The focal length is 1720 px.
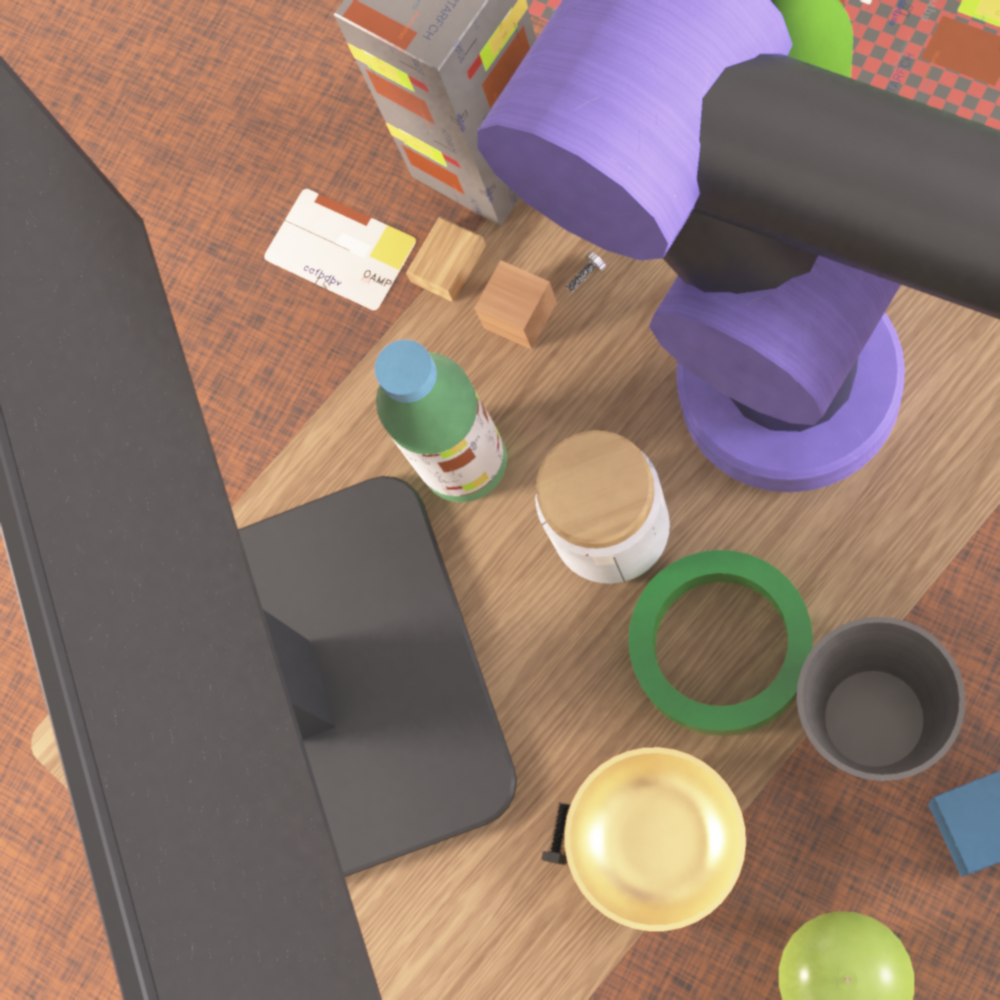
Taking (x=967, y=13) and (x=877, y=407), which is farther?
(x=967, y=13)

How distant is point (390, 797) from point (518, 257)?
1.124 feet

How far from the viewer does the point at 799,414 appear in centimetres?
86.5

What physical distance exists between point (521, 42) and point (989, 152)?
1.072 feet

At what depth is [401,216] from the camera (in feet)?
3.603

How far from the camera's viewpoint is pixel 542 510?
3.064ft

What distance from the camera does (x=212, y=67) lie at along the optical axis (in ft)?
3.773

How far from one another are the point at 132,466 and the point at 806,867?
0.446 metres

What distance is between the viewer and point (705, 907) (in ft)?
3.063

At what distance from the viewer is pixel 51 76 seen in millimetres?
1169

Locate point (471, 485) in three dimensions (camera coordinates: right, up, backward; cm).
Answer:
(-1.7, 0.9, -101.2)

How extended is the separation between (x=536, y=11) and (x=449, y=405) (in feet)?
3.899

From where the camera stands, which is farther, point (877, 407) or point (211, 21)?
point (211, 21)

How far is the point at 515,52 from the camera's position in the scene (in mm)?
966

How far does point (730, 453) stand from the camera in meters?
0.986

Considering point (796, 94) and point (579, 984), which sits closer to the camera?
point (796, 94)

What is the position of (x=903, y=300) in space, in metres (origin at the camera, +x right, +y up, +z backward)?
(0.241, 0.119, -1.029)
